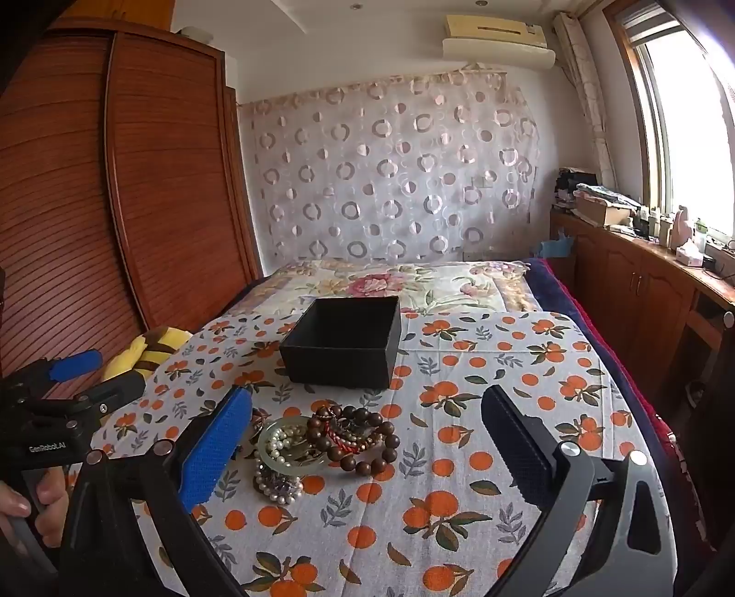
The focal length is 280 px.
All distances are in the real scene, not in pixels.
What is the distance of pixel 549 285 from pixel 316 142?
1.892 m

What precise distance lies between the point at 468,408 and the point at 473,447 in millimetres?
51

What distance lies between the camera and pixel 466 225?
6.582ft

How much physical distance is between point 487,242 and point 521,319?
1.830 metres

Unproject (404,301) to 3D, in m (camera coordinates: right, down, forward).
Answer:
(0.153, -0.034, 1.129)

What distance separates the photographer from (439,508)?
6.90 inches

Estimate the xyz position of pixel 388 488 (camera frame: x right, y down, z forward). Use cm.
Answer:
(1.9, 14.7, 20.0)

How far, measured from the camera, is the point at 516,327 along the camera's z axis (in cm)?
38.2

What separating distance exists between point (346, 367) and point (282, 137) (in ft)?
7.462

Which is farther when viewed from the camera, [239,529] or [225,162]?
[225,162]

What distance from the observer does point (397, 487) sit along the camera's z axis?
19.9cm

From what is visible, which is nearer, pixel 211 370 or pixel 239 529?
pixel 239 529

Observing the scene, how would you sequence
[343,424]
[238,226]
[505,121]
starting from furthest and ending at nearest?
[505,121], [238,226], [343,424]

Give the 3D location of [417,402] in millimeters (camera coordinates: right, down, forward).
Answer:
(55, 98, 287)

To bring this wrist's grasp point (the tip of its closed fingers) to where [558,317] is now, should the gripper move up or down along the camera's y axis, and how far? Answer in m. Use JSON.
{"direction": "up", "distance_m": 0.024}

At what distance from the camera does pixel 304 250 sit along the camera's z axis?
2.335m

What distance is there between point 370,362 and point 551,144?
2316 millimetres

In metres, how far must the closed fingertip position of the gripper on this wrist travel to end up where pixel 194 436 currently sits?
0.080

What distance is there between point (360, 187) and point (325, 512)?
2142mm

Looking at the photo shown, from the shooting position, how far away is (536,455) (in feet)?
0.201

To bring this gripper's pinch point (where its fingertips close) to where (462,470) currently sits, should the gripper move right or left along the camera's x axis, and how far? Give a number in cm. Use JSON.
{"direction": "right", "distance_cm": 8.1}

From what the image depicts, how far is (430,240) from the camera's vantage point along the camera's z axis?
83.47 inches

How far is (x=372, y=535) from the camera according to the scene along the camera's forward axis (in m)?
0.162

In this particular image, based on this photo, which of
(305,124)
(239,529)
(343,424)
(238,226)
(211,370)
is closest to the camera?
(239,529)

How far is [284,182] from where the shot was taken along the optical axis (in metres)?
2.092

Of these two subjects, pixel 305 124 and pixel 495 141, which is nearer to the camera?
pixel 495 141

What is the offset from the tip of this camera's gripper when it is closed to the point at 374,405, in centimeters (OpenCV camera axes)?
(0.8, 6.5, 16.2)
